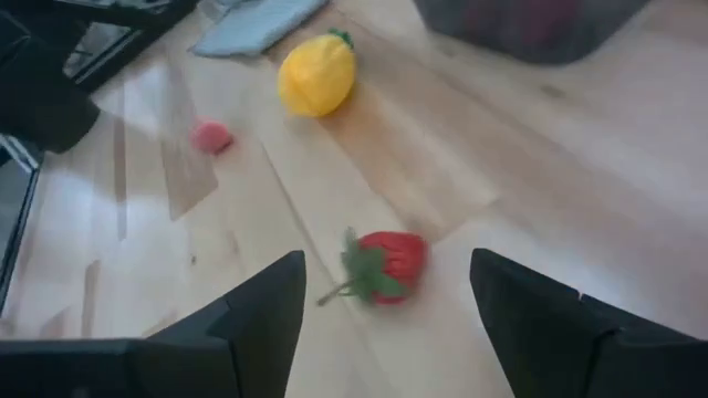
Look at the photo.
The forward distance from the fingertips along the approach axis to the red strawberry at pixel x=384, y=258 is 4 cm.
